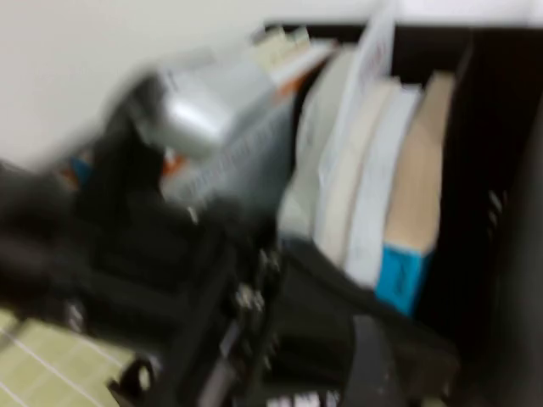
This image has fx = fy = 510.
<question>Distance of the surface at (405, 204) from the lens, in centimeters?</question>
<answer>22.8cm</answer>
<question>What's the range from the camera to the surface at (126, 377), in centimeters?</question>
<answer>39.6cm</answer>
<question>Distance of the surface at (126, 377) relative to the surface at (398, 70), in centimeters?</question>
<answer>31.6cm</answer>
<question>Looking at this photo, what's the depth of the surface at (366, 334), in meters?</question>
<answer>0.100m</answer>
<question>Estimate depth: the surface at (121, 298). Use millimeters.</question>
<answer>169mm</answer>
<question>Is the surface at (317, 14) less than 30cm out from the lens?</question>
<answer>no</answer>
